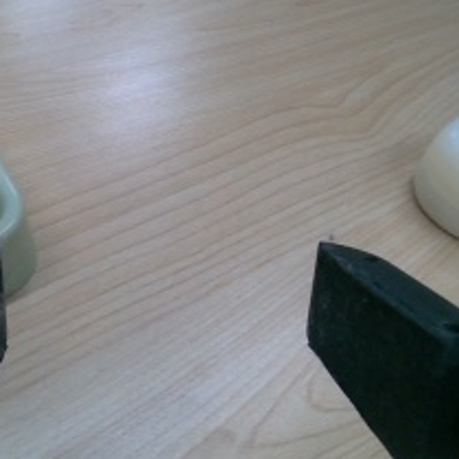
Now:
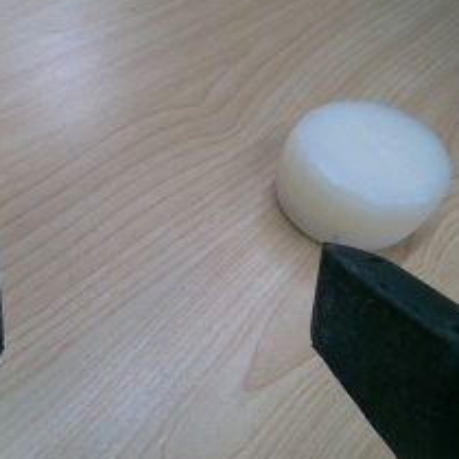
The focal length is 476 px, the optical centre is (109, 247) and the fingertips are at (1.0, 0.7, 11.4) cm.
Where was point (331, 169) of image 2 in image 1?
out of view
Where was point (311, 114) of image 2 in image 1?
out of view
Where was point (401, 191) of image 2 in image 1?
out of view
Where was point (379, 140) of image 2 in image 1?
out of view
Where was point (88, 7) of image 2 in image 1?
[230, 14]
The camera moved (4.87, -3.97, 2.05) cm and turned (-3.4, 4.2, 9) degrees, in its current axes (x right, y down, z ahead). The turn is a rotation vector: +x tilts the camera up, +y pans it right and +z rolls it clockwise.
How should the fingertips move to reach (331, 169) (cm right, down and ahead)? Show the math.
Same point in image 1: out of view, so can't triangulate
Estimated depth ≈ 18.6 cm
Right of the camera = (x - centre x) · depth / focal length = (331 - 109) · 18.6 / 476 = 8.7 cm
Down from the camera = (y - centre y) · depth / focal length = (169 - 247) · 18.6 / 476 = -3.0 cm
From the fingertips = (right, down, depth) - fingertips = (8.7, -3.0, 18.6) - (1.0, 0.7, 11.4) = (7.7, -3.7, 7.2) cm
Between the fingers? no
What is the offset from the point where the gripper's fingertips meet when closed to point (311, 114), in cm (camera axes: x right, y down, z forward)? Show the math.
Same point in image 1: out of view, so can't triangulate
Estimated depth ≈ 20.7 cm
Right of the camera = (x - centre x) · depth / focal length = (311 - 109) · 20.7 / 476 = 8.8 cm
Down from the camera = (y - centre y) · depth / focal length = (114 - 247) · 20.7 / 476 = -5.8 cm
From the fingertips = (right, down, depth) - fingertips = (8.8, -5.8, 20.7) - (1.0, 0.7, 11.4) = (7.8, -6.5, 9.3) cm
Between the fingers? no
